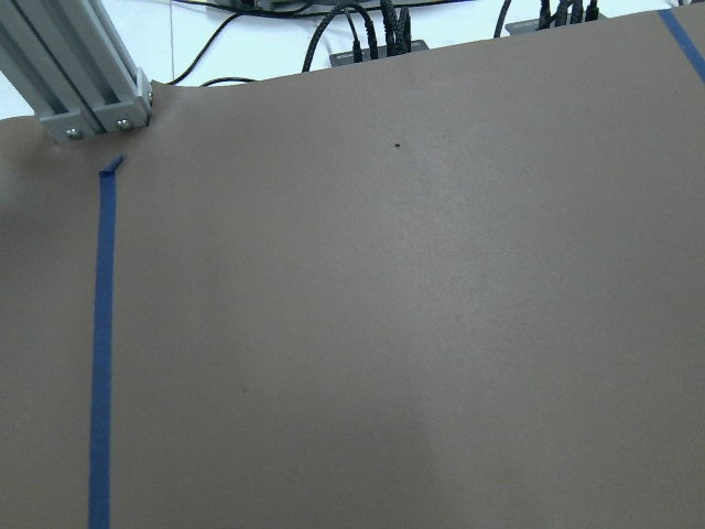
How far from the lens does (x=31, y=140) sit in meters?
0.347

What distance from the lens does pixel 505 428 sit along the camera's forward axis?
249 millimetres

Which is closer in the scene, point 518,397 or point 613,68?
point 518,397

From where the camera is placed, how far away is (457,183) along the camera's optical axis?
12.41 inches

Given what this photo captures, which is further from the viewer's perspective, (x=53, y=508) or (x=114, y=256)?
(x=114, y=256)

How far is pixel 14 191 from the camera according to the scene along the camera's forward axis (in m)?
0.329

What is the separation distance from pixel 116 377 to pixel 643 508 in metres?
0.266

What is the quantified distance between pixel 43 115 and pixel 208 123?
101 mm

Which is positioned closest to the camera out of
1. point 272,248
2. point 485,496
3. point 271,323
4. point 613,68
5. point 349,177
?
point 485,496

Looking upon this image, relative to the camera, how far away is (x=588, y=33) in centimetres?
36.7

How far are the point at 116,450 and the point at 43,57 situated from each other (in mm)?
221

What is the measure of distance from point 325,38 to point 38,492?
46.0 cm

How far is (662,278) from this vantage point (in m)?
0.280

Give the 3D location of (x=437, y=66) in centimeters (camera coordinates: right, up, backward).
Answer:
(5.9, 13.8, -35.9)

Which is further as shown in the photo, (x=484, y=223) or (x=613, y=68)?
(x=613, y=68)

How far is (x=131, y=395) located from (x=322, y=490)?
111 millimetres

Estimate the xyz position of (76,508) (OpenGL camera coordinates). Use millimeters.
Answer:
(-132, -117, -242)

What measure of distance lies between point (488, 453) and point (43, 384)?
0.764 feet

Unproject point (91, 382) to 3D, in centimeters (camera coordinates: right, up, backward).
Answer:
(-13.9, -6.4, -27.0)

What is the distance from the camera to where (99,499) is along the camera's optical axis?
9.59 inches

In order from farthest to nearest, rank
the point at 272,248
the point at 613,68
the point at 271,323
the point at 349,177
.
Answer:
the point at 613,68, the point at 349,177, the point at 272,248, the point at 271,323

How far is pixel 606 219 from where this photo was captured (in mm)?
298

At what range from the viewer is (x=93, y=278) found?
0.298 m
